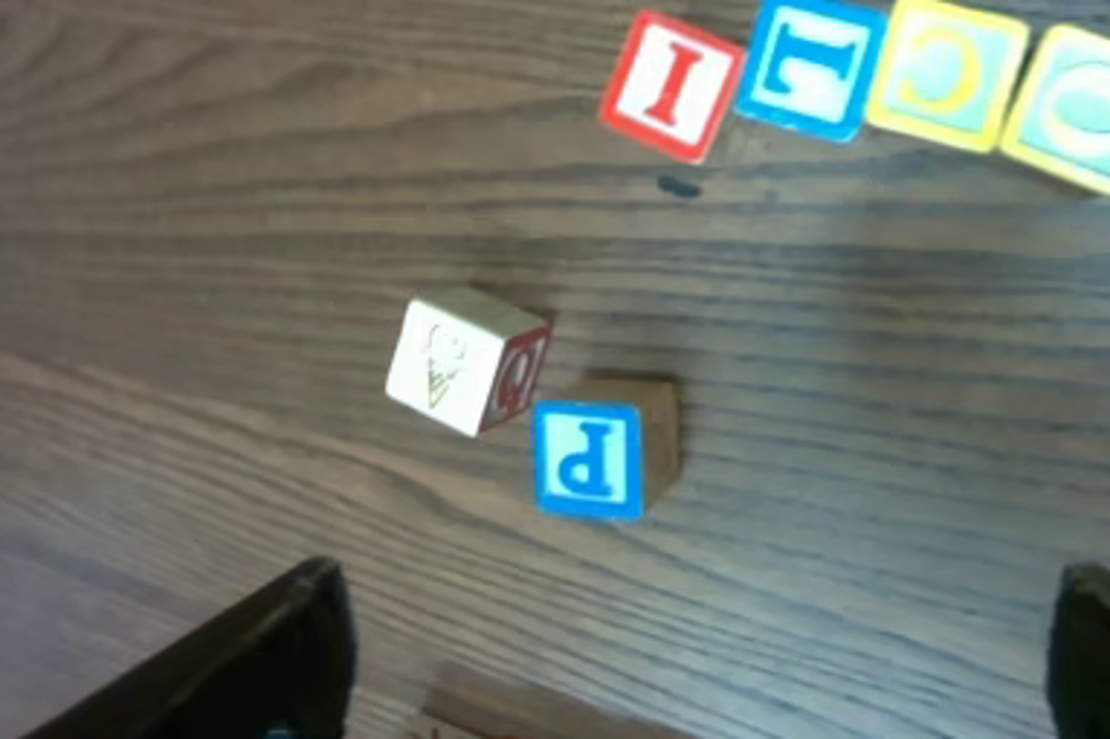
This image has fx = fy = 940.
Q: Moving a pointer leftward across the image, is the white-and-red printed wooden cube at (682, 65) reached after the O-faced cube at (1099, 88)?
A: yes
Q: Would the O-faced cube at (1099, 88) survive a crop that discards the left half of the image?
A: yes
